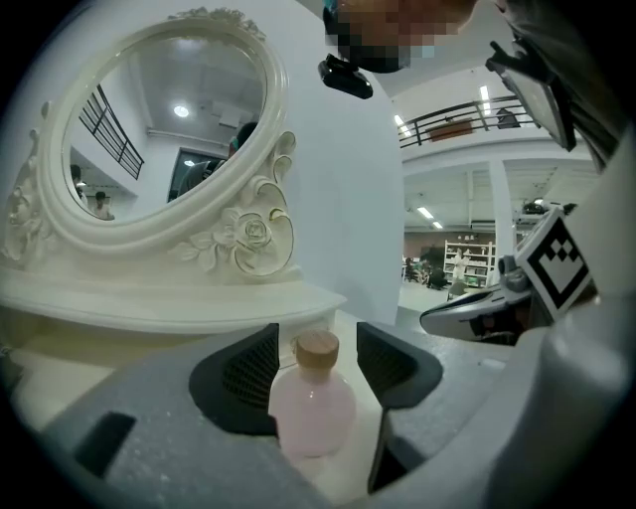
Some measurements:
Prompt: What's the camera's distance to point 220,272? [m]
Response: Close to 0.230 m.

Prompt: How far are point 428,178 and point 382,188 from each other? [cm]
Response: They're about 296.9 cm apart.

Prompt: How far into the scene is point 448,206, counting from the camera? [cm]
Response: Depth: 333.7 cm.

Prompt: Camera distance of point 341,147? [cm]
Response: 42.6 cm or so.

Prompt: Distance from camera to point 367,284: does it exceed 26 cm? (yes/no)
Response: yes

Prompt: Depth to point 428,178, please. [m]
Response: Around 2.457 m.

